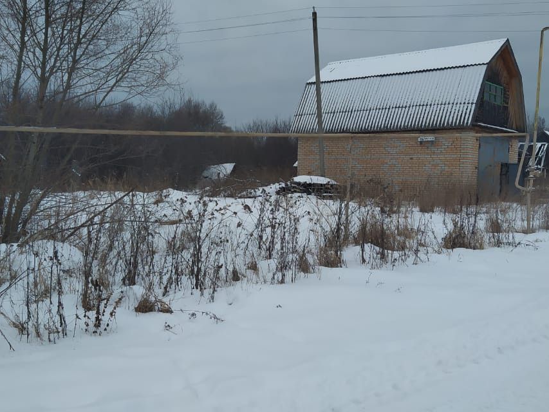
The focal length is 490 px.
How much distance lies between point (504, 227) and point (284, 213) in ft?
15.9

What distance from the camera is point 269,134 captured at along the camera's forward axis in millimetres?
5359

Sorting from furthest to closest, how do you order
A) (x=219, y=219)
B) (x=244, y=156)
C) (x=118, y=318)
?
(x=244, y=156) > (x=219, y=219) > (x=118, y=318)

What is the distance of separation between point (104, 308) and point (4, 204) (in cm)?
296

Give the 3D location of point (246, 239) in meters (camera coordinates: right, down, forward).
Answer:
(-0.37, 0.45, 6.53)

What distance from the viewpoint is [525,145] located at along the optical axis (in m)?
9.41

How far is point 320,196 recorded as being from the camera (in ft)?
26.7

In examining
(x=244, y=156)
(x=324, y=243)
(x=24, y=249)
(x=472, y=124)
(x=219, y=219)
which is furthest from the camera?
(x=244, y=156)

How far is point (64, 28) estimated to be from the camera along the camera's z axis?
264 inches

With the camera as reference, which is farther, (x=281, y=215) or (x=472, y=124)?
(x=472, y=124)

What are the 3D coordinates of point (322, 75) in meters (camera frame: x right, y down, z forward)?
(2.20, -5.93, 22.03)

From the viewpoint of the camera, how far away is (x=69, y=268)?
4763 mm

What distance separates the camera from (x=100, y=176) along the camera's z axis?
9241 mm

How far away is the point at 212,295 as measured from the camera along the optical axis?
461cm

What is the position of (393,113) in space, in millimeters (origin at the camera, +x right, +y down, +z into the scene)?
(4551, -3530, 18445)

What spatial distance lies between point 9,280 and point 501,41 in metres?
19.2

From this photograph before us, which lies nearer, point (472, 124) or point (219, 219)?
point (219, 219)

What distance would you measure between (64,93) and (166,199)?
2.00 metres

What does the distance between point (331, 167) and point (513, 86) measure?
339 inches

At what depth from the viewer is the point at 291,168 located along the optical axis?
2961 centimetres

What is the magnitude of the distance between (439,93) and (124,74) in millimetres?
13629

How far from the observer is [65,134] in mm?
7120
